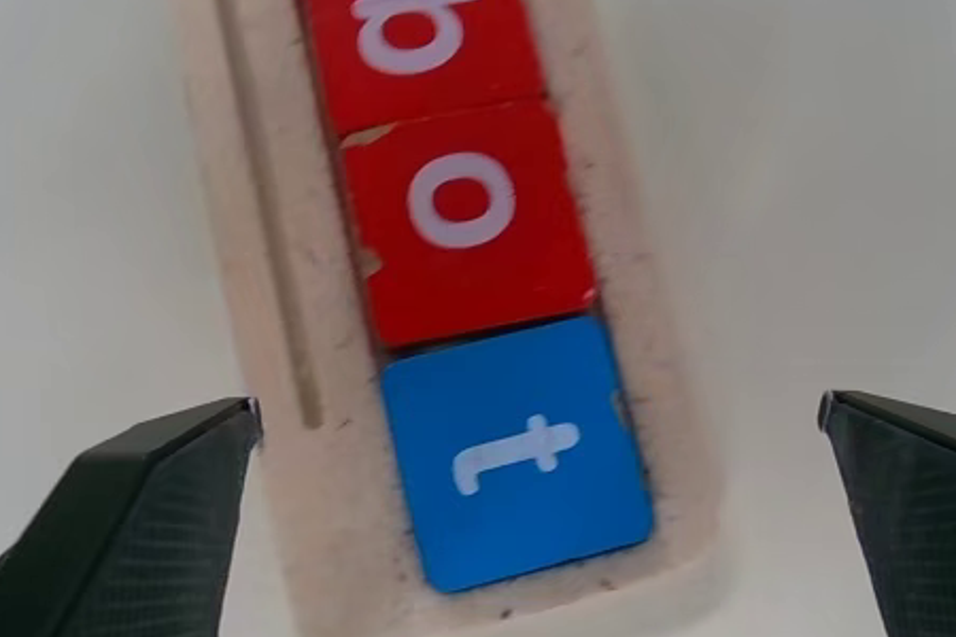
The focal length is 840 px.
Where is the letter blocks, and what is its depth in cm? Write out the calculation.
Pixel: (468, 228)
Opposite edges: (446, 116), (489, 331)
Size in pixels = sqrt((489 - 446)^2 + (331 - 116)^2) = 219 px
Physical size ≈ 3.2 cm
Depth = focal length * physical size / size in pixels = 840 * 3.2 / 219 = 12.3 cm
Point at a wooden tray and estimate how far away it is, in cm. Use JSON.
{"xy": [251, 268], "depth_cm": 12.4}
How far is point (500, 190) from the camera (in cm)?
11.9
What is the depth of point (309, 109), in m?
0.125
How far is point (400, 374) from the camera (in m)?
0.114
